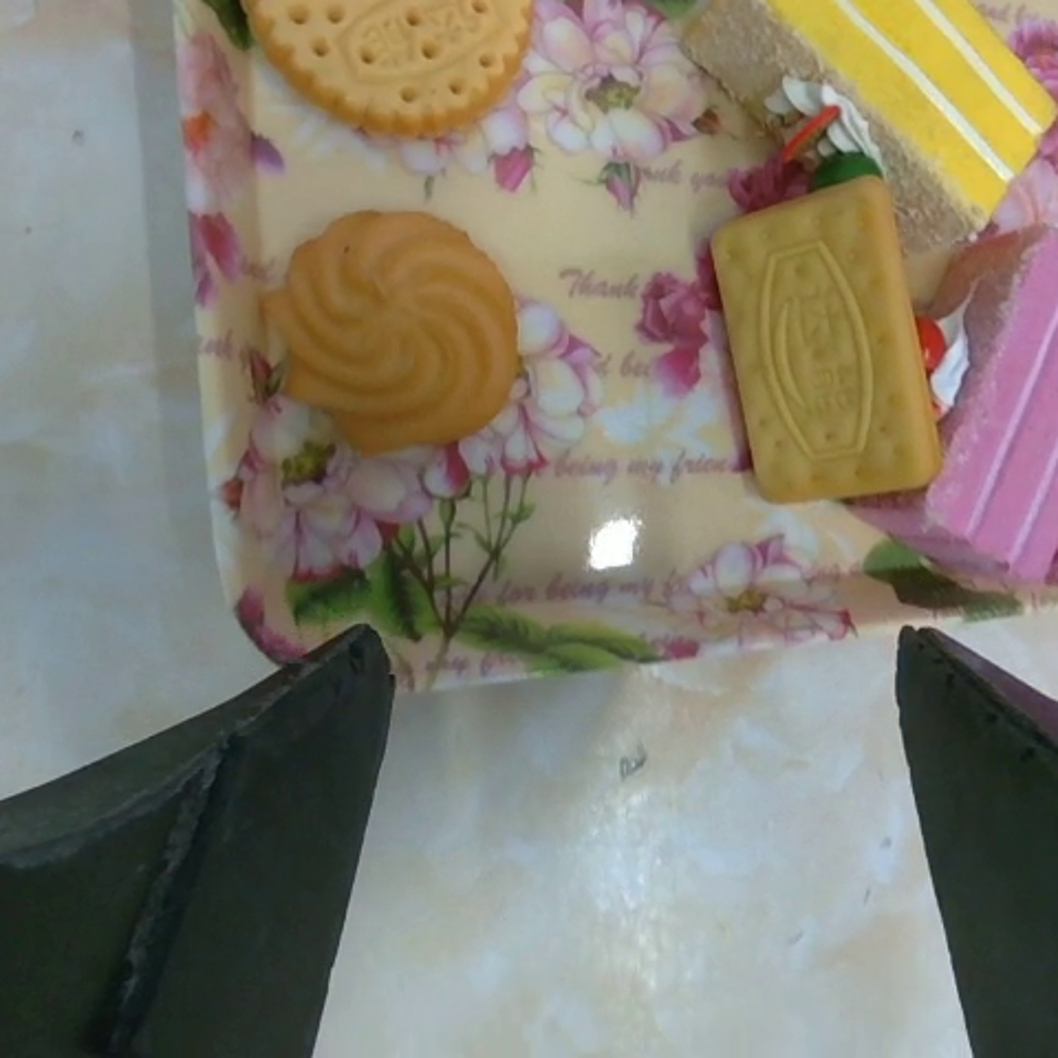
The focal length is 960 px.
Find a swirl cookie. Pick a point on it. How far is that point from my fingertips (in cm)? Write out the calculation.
Where the fingertips would meet: at (642, 653), depth ~ 14.9 cm
Swirl cookie: at (389, 314), depth ~ 15.4 cm
Ahead = object depth - fingertip depth = 15.4 - 14.9 = 0.5 cm
Right of the fingertips ~ -4.1 cm
Down from the fingertips ~ -5.4 cm
Total distance = sqrt(ahead**2 + right**2 + down**2) = sqrt(0.5**2 + (-4.1)**2 + (-5.4)**2) = 6.8 cm
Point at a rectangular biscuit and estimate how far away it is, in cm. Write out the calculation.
Position in the image: (810, 265)
Opposite edges: (795, 200), (853, 494)
Apparent size = sqrt((853 - 795)**2 + (494 - 200)**2) = 300 px
True size ~ 5.5 cm
Depth = focal length * true size / apparent size = 960 * 5.5 / 300 = 17.6 cm
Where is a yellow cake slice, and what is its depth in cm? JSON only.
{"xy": [909, 56], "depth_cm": 17.2}
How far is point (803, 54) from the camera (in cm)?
16.8
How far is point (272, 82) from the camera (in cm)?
16.2
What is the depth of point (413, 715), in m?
0.174
